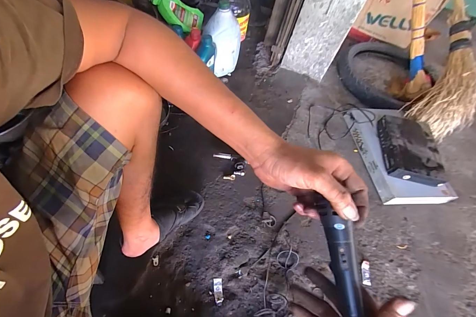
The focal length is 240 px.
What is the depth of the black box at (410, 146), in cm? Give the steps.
Edge pixels: (406, 117), (407, 180)
Physical span ≈ 24.1 cm
Apparent span = √((407 - 406)² + (180 - 117)²) = 63 px
Depth = focal length · physical span / apparent span = 240 · 24.1 / 63 = 91.8 cm
